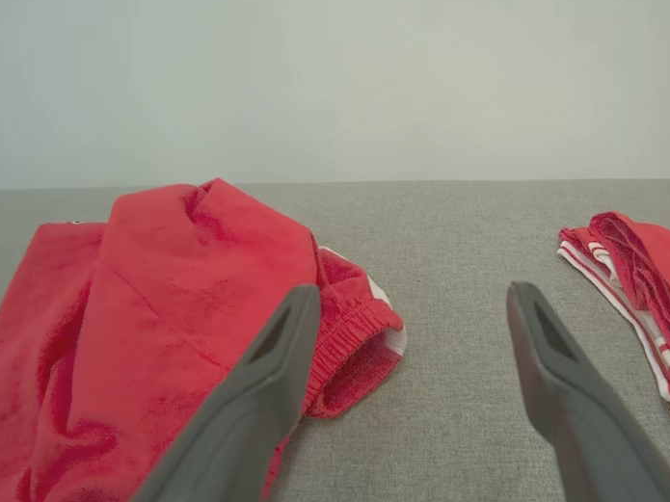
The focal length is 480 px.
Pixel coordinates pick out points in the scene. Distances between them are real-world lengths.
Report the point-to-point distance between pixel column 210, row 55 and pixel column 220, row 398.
62.9 cm
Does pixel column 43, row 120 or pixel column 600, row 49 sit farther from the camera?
pixel column 43, row 120
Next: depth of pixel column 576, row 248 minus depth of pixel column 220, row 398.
23.3 cm
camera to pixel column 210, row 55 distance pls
63.6 cm
